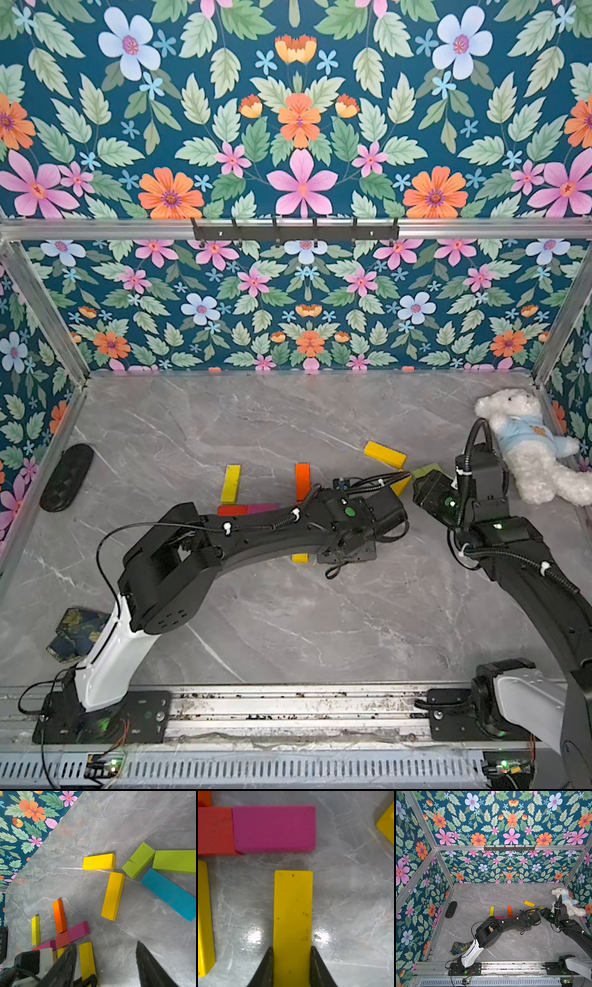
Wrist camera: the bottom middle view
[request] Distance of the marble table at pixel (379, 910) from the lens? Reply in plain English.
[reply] The range from the camera to the marble table at pixel (379, 910) is 10.7cm.
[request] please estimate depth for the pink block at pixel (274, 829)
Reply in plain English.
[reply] The distance from the camera to the pink block at pixel (274, 829) is 8.1cm.
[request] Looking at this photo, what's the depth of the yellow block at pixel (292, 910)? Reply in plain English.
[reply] The yellow block at pixel (292, 910) appears at a camera distance of 7.9cm.
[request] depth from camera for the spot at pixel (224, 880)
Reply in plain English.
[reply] The spot at pixel (224, 880) is at a depth of 9.5cm.
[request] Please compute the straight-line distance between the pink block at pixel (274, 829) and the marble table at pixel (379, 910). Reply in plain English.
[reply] A straight line from the pink block at pixel (274, 829) to the marble table at pixel (379, 910) would be 11.6cm long.
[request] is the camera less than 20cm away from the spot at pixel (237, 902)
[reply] yes
